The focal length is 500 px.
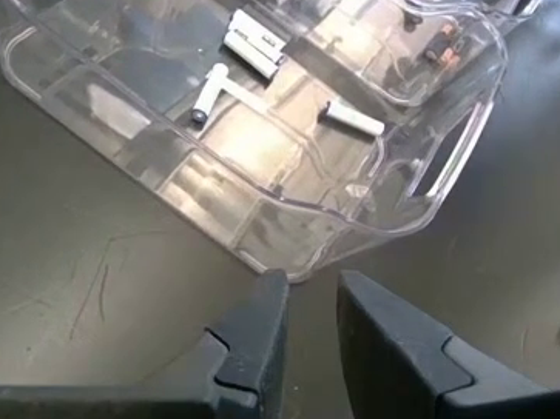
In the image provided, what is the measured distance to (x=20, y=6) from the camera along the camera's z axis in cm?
27.6

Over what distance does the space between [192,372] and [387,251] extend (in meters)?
0.26

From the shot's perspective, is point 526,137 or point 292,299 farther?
point 526,137

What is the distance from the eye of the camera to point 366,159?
33.7 cm

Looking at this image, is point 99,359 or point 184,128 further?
point 184,128

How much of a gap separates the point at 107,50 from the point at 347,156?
16.7 cm

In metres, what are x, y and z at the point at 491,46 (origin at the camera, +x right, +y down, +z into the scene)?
(0.117, -0.090, 0.280)

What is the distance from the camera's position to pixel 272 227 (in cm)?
29.2

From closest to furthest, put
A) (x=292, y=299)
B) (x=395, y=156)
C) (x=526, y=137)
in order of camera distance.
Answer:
1. (x=292, y=299)
2. (x=395, y=156)
3. (x=526, y=137)

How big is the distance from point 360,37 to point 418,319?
0.35 meters

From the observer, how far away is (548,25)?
0.49 m

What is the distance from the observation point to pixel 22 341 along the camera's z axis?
0.741ft

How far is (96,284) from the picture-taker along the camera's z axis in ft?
0.81

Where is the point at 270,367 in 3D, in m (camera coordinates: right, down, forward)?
(-0.001, 0.022, 0.070)

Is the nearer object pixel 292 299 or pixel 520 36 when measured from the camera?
pixel 292 299

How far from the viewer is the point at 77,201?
0.861 ft

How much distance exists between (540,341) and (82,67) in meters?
0.33

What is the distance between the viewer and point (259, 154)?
31.0 cm

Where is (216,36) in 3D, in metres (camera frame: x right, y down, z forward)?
(-0.043, -0.118, 0.338)

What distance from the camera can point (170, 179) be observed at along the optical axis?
0.931 feet

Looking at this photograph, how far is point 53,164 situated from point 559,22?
0.48 meters

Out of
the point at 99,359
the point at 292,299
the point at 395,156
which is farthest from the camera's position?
the point at 395,156

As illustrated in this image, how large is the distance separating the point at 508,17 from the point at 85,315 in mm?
301
